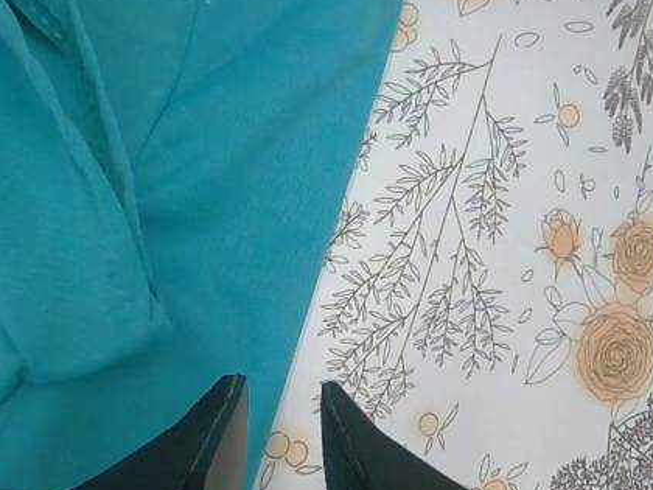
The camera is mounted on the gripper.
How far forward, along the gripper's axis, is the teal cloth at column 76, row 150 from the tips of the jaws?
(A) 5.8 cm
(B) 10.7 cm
A
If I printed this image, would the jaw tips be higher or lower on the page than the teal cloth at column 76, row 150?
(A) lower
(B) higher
A
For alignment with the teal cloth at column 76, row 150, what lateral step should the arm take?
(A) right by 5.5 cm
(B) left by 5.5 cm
B
